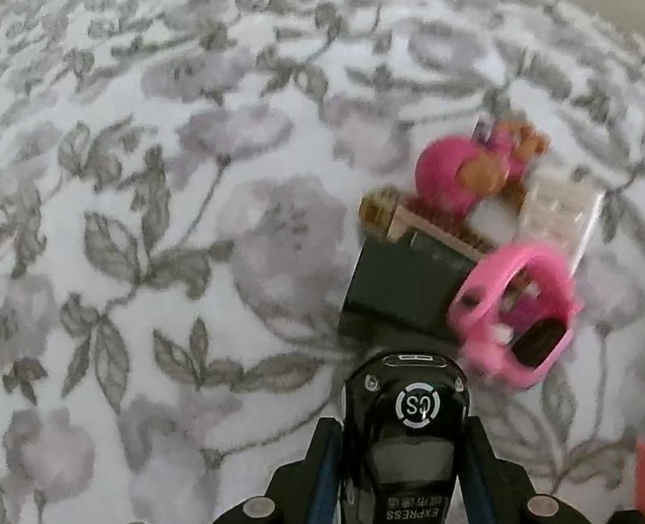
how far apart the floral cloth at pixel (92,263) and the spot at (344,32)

22.4 centimetres

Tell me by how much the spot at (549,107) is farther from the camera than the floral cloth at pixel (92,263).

4.1 centimetres

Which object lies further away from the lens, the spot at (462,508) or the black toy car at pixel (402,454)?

the spot at (462,508)

